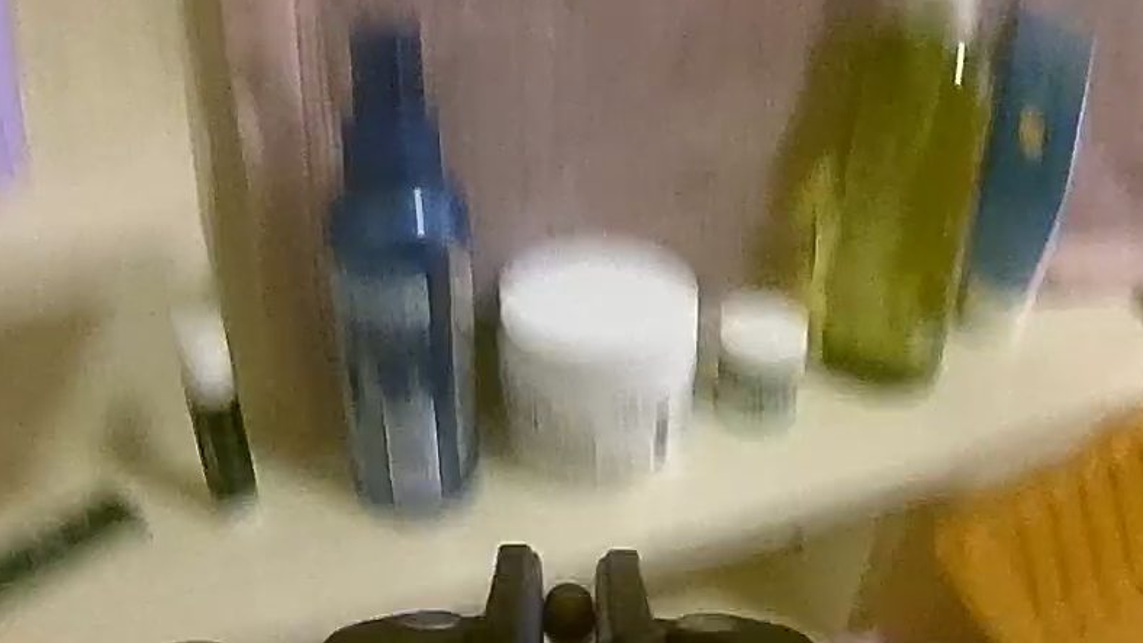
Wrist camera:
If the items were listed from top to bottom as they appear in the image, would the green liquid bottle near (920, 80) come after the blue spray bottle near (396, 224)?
no
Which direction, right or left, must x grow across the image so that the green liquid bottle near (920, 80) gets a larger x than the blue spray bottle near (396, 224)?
right
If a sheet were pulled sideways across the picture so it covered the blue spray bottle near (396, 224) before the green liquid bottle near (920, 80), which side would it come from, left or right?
left
